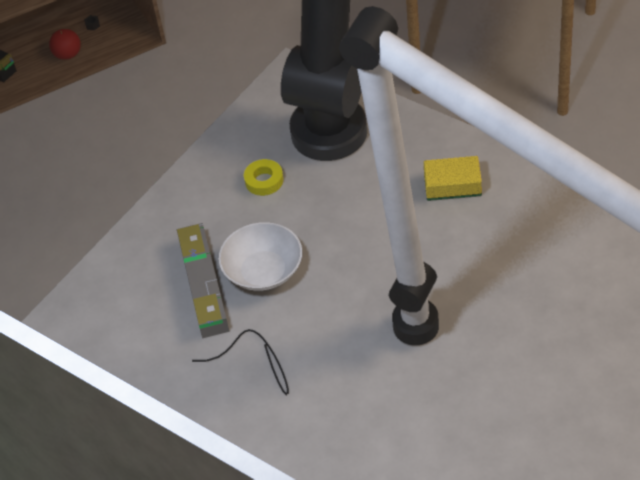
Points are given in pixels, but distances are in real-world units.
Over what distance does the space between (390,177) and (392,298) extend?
0.837 feet

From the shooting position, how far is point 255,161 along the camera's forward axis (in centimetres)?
242.3

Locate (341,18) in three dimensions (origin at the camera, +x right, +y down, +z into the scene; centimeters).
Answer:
(3.3, -34.4, 228.7)

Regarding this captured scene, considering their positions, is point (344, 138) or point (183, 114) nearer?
point (344, 138)

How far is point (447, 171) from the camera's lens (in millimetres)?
2346

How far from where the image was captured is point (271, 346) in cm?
220.6

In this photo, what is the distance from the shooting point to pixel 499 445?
6.762ft

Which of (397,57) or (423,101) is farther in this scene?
(423,101)

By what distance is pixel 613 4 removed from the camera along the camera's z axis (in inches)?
155.75

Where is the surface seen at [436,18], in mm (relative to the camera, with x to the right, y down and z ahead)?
(315, -600, 3986)

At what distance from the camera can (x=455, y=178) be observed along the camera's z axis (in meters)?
2.335

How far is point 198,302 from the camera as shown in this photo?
2.226m

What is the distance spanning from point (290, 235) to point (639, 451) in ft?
2.064

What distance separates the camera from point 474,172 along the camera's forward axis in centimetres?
233.9

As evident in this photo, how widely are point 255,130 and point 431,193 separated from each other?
1.123ft

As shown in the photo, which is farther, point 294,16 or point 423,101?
point 294,16

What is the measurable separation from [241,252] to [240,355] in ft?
0.621
